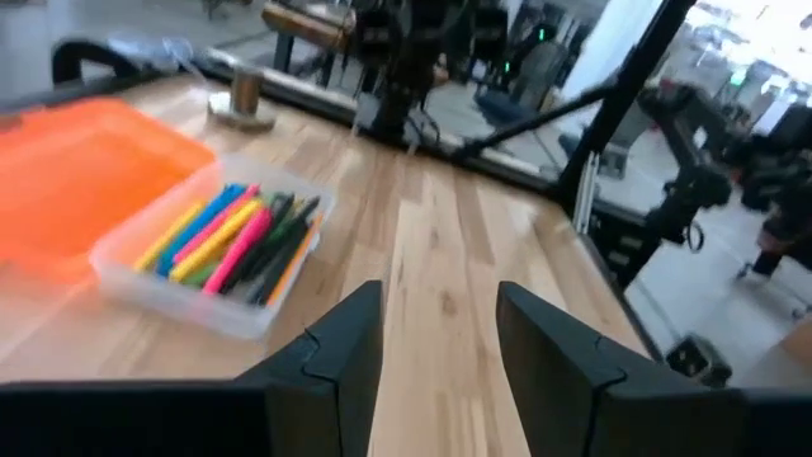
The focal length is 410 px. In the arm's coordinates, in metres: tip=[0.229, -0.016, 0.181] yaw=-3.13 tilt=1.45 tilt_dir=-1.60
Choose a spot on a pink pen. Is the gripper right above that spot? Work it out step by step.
Pink pen: pixel (251, 191)
Going straight down, the gripper lands: below the picture
Error right in the picture ≈ -0.137 m
Error up in the picture ≈ 0.313 m
Picture right, in the arm's axes = (cos(yaw), sin(yaw)) = (cos(-3.13), sin(-3.13)) = (-1.000, -0.012)
Picture up, in the arm's axes = (-sin(yaw), cos(yaw)) = (0.012, -1.000)
Move = error right × picture right + error up × picture up = -0.137 × (-1.000, -0.012) + 0.313 × (0.012, -1.000) = (0.141, -0.311) m
Goal = tip + move = (0.229, -0.016) + (0.141, -0.311) = (0.370, -0.327) m
Length of the move = √(0.141² + (-0.311)²) = 0.341 m
Lined up (within 0.02 m)? 0.341 ≥ 0.02, so no
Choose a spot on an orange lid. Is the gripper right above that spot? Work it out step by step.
Orange lid: pixel (94, 159)
Going straight down, the gripper lands: below the picture
Error right in the picture ≈ -0.285 m
Error up in the picture ≈ 0.294 m
Picture right, in the arm's axes = (cos(yaw), sin(yaw)) = (cos(-3.13), sin(-3.13)) = (-1.000, -0.012)
Picture up, in the arm's axes = (-sin(yaw), cos(yaw)) = (0.012, -1.000)
Move = error right × picture right + error up × picture up = -0.285 × (-1.000, -0.012) + 0.294 × (0.012, -1.000) = (0.289, -0.291) m
Goal = tip + move = (0.229, -0.016) + (0.289, -0.291) = (0.518, -0.307) m
Length of the move = √(0.289² + (-0.291)²) = 0.410 m
Lined up (within 0.02 m)? 0.410 ≥ 0.02, so no
